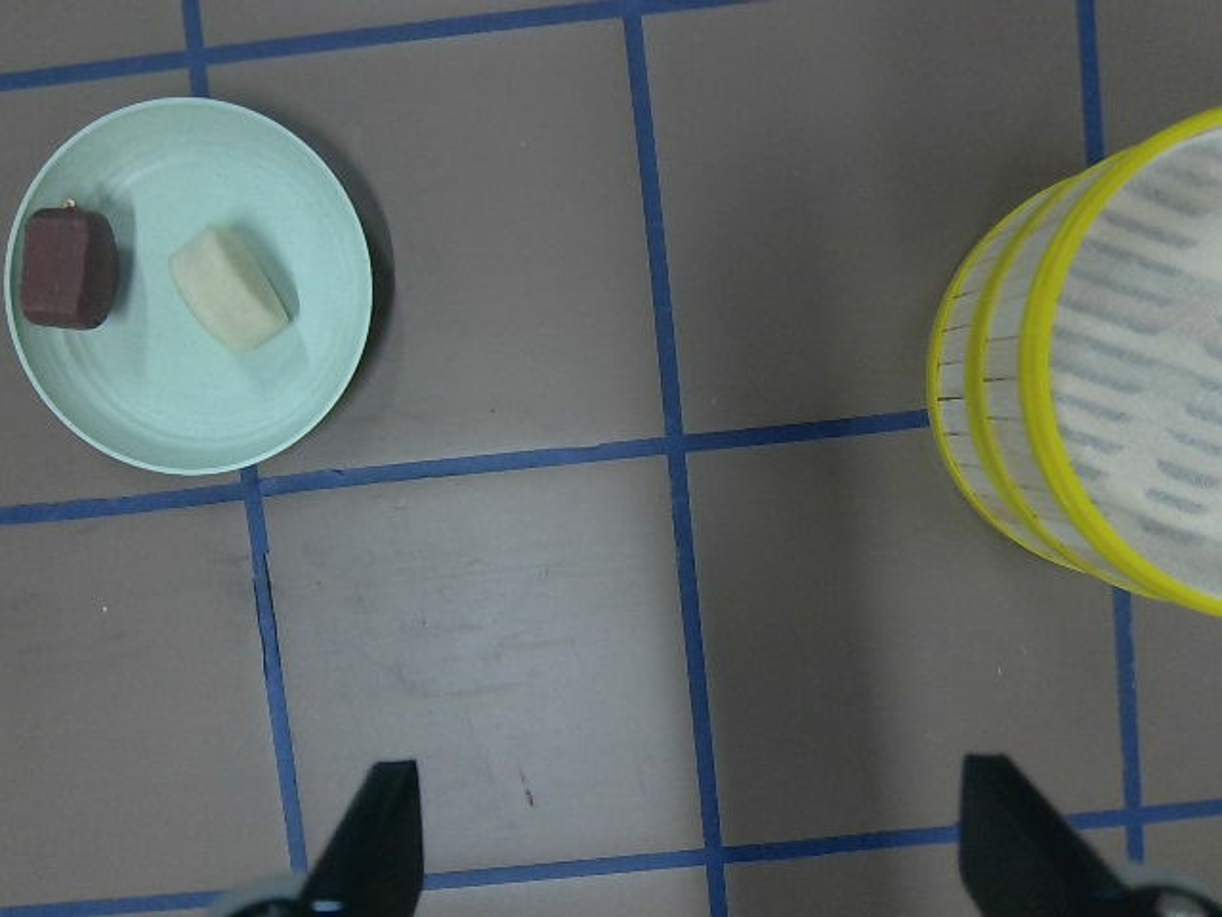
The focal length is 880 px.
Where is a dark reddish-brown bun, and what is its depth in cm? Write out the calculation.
Pixel: (67, 270)
Opposite edges: (65, 329), (75, 207)
Span in the image = √((75 - 65)² + (329 - 207)²) = 122 px
Actual span ≈ 6.3 cm
Distance = focal length × actual span / span in the image = 880 × 6.3 / 122 = 45.4 cm
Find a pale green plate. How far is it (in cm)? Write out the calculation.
Pixel: (191, 413)
Opposite edges: (189, 98), (189, 474)
Span in the image = 474 - 98 = 376 px
Actual span ≈ 19.9 cm
Distance = focal length × actual span / span in the image = 880 × 19.9 / 376 = 46.6 cm
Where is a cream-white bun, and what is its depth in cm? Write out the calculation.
Pixel: (230, 293)
Opposite edges: (193, 314), (260, 270)
Span in the image = √((260 - 193)² + (314 - 270)²) = 80 px
Actual span ≈ 4.1 cm
Distance = focal length × actual span / span in the image = 880 × 4.1 / 80 = 45.1 cm
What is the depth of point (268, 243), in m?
0.489
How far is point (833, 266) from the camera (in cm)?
48.5
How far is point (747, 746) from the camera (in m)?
0.502
